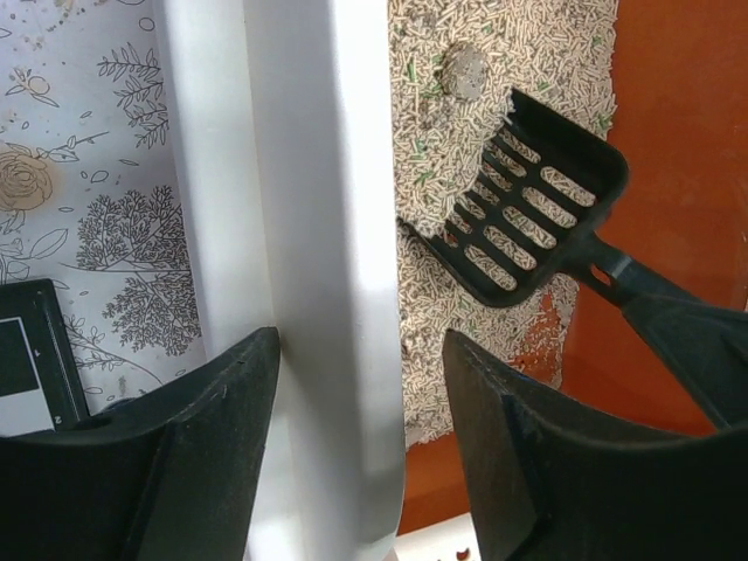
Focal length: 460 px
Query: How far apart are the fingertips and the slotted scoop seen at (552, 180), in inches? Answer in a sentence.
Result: Distance is 6.9 in.
